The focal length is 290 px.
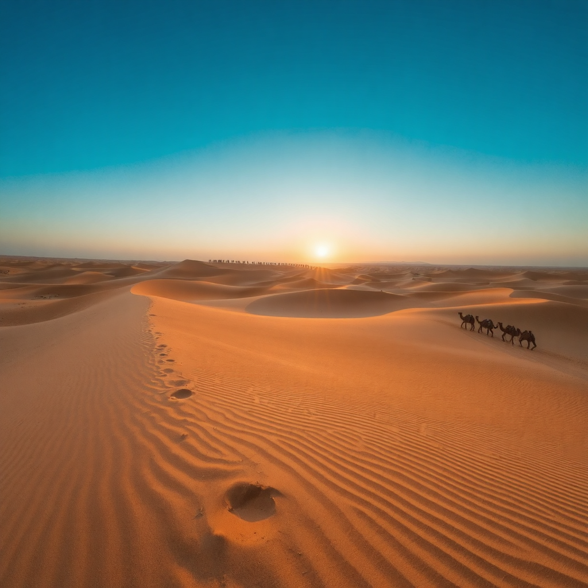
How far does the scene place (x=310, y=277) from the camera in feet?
189

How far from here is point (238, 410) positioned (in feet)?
15.4

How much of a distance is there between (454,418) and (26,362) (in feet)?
37.8

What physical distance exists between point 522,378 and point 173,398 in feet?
33.4

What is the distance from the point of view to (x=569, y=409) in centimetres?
723

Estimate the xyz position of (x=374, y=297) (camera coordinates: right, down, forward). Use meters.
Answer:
(8.20, 0.38, 29.55)

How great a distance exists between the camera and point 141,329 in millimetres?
9758

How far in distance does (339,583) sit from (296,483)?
0.97 metres

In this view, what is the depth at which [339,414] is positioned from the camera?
5.11 m

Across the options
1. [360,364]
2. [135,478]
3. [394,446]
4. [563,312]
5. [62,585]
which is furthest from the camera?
[563,312]

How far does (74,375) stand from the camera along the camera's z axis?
6.49 metres

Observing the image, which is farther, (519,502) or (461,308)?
(461,308)

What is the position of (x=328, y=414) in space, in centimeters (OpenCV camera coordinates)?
(60, 209, 504)

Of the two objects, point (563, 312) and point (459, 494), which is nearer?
point (459, 494)

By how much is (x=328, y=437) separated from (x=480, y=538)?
6.31ft

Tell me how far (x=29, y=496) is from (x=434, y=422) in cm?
585

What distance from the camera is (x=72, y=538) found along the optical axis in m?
2.32

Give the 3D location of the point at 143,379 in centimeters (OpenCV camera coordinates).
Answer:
(-296, 168, 570)

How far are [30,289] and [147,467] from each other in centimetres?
4277

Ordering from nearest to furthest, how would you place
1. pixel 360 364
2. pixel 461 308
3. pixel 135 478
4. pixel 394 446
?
pixel 135 478 → pixel 394 446 → pixel 360 364 → pixel 461 308

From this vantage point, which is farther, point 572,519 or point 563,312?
point 563,312

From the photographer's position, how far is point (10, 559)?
2.21 meters

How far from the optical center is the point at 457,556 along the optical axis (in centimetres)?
238
